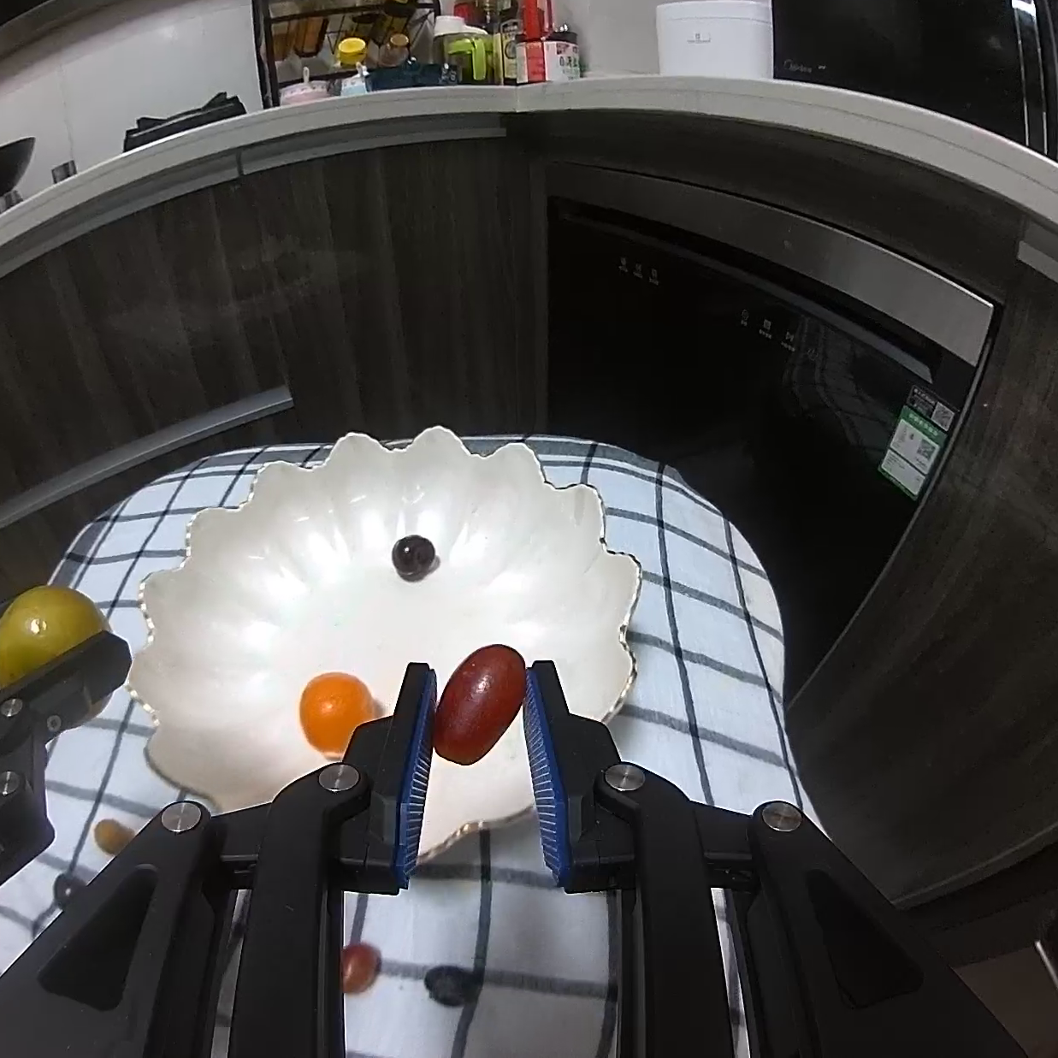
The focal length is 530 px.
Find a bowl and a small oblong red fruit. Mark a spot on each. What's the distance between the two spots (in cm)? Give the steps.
Bowl: at (288, 588), depth ≈ 34.9 cm
Small oblong red fruit: at (482, 696), depth ≈ 11.2 cm
Offset across the image ≈ 13.3 cm
Depth offset = 34.9 − 11.2 = 23.7 cm
Straight-line distance = √(offset across the image² + depth offset²) = √(13.3² + 23.7²) = 27.2 cm
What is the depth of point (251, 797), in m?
0.220
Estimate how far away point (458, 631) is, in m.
0.323
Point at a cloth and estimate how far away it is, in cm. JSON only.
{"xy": [701, 712], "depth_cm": 26.7}
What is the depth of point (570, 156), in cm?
54.8
